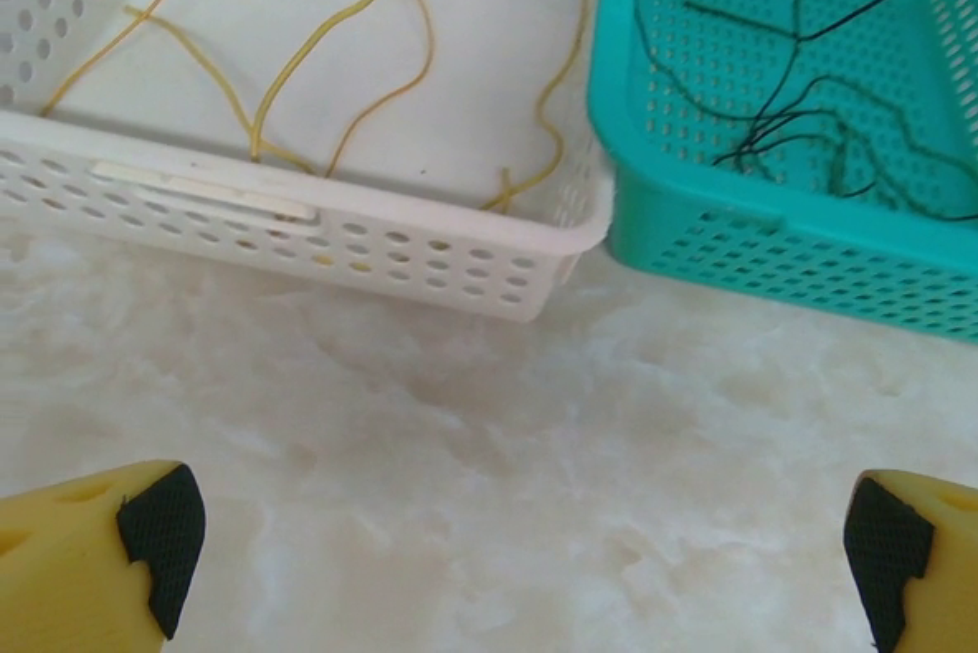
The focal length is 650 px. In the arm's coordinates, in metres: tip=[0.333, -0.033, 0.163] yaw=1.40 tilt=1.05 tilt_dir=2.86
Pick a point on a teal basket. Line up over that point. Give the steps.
Teal basket: at (942, 78)
Where the gripper would land: (436, 606)
Offset right in the picture ≈ 0.286 m
Offset up in the picture ≈ 0.290 m
Picture right, in the arm's axes = (cos(yaw), sin(yaw)) = (cos(1.40), sin(1.40)) = (0.170, 0.985)
Picture up, in the arm's axes = (-sin(yaw), cos(yaw)) = (-0.985, 0.170)
Move = offset right * picture right + offset up * picture up = 0.286 * (0.170, 0.985) + 0.290 * (-0.985, 0.170) = (-0.237, 0.331) m
New position = tip + move = (0.333, -0.033) + (-0.237, 0.331) = (0.096, 0.298) m
Length of the move = sqrt((-0.237)^2 + 0.331^2) = 0.407 m
Lined up to begin with (within 0.02 m)? 0.407 >= 0.02, so no
